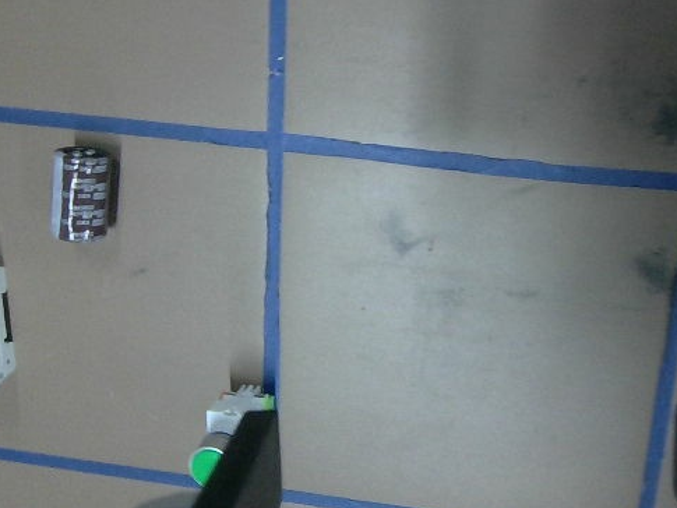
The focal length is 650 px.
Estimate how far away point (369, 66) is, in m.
0.36
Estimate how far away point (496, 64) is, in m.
0.36
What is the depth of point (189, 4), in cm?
36.8
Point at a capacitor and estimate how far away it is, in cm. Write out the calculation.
Pixel: (80, 179)
Edges: (81, 147), (81, 240)
Size in the image = 240 - 147 = 93 px
Real size: about 5.4 cm
Distance = focal length * real size / size in the image = 650 * 5.4 / 93 = 37.7 cm
